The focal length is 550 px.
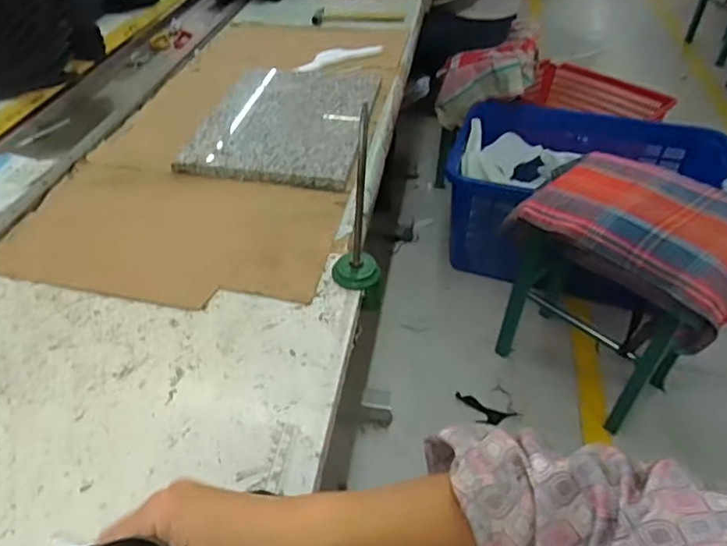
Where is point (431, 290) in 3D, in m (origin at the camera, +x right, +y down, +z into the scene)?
(0.184, 0.048, 1.592)

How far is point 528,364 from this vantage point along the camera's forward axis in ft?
5.002

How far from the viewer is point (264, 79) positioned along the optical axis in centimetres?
107.8

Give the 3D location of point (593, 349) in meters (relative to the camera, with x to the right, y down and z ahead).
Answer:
(0.569, 0.191, 1.472)

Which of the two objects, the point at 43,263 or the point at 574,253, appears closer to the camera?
the point at 43,263

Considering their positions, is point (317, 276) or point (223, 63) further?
point (223, 63)

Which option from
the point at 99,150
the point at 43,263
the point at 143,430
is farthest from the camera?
the point at 99,150

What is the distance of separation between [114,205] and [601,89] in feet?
6.502

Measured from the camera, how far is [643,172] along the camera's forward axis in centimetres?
123.7

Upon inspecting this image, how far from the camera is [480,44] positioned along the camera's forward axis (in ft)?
5.656

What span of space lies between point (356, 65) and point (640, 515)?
3.447ft

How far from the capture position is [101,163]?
0.877m

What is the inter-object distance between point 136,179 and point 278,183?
233 mm

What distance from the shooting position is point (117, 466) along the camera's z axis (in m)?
0.510

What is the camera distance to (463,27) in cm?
172.0

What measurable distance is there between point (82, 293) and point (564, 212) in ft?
2.957

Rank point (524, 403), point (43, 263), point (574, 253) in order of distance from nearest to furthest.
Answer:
1. point (43, 263)
2. point (574, 253)
3. point (524, 403)

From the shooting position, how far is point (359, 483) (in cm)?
126.8

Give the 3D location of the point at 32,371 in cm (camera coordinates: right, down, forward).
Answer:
(-37.8, 11.2, 58.0)

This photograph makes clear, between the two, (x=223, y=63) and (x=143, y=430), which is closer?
(x=143, y=430)

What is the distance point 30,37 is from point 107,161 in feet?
1.146

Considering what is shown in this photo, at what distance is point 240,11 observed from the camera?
56.69 inches

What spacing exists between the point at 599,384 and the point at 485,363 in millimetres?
266
